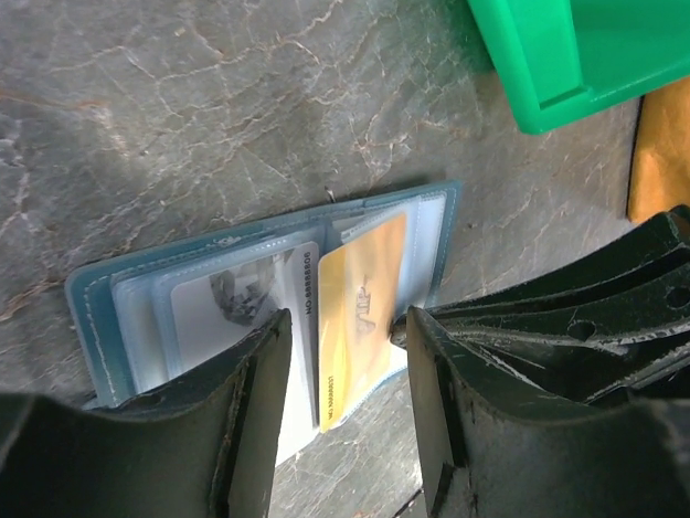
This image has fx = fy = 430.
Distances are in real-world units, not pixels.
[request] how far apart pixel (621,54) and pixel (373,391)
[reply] Pixel (621,54) and pixel (373,391) sit about 18.8 cm from each other.
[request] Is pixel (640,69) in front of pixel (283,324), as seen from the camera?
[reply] nope
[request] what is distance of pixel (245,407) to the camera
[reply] Pixel (245,407) appears at a camera distance of 8.2 cm.
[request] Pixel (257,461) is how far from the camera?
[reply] From where the picture was taken, pixel (257,461) is about 9.1 cm away.
